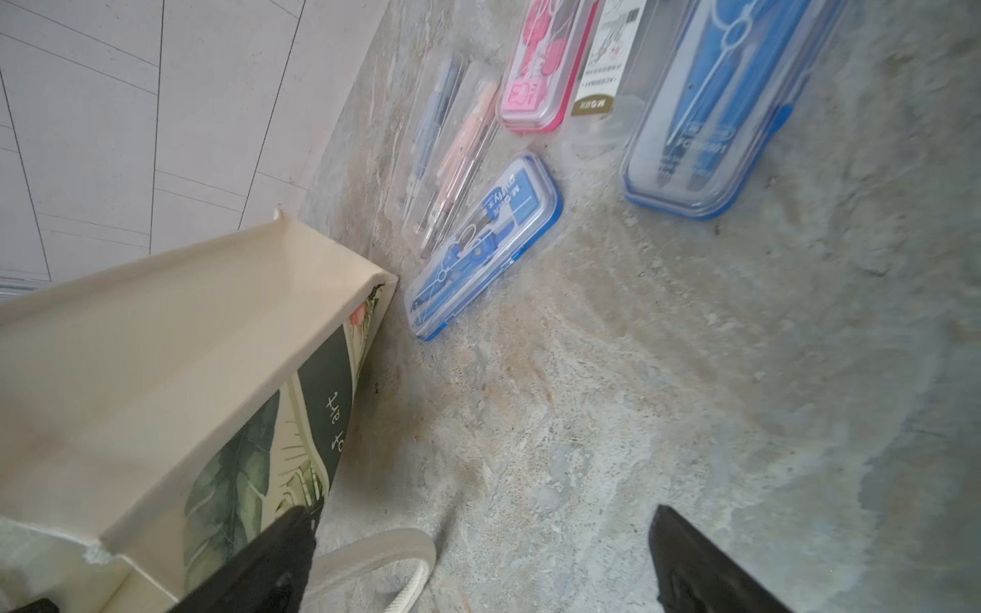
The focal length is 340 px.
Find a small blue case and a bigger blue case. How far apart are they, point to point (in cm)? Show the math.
Small blue case: at (483, 244), depth: about 23.4 cm
Bigger blue case: at (716, 106), depth: about 13.7 cm
Gap across the image: about 9.7 cm
Depth gap = 23.4 - 13.7 = 9.7 cm
Total distance = sqrt(gap across the image^2 + depth gap^2) = sqrt(9.7^2 + 9.7^2) = 13.7 cm
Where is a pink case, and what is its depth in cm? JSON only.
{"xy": [536, 69], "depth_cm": 20.6}
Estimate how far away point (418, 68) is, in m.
0.338
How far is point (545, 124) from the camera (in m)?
0.209
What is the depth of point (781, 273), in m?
0.131
